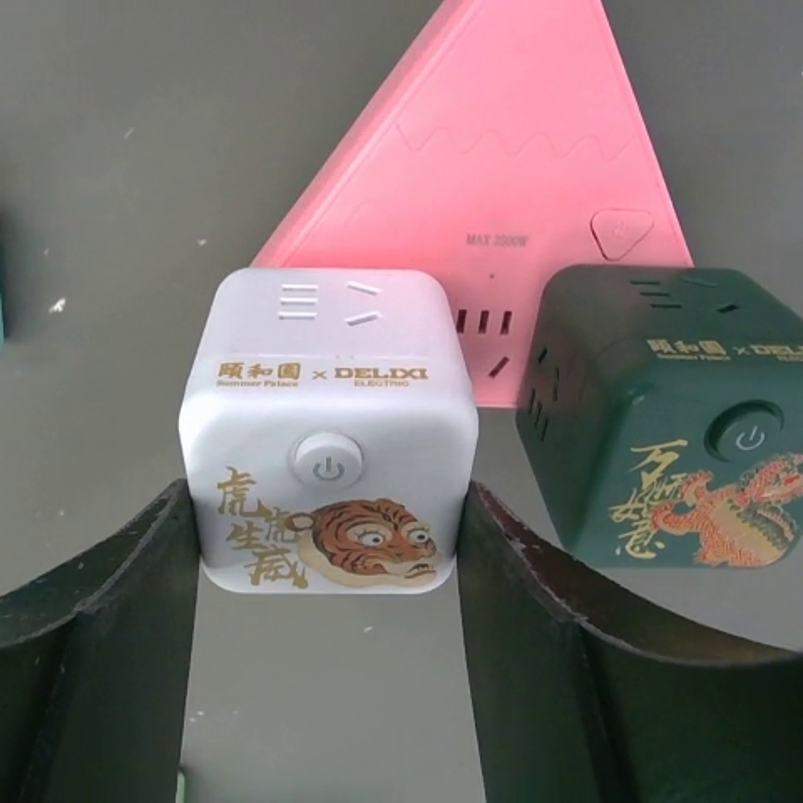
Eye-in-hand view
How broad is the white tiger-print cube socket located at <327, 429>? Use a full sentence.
The white tiger-print cube socket located at <327, 429> is approximately 2.2 inches in width.
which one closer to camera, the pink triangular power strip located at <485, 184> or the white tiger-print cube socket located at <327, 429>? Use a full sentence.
Comparing the pink triangular power strip located at <485, 184> with the white tiger-print cube socket located at <327, 429>, the nearer to the camera is the white tiger-print cube socket.
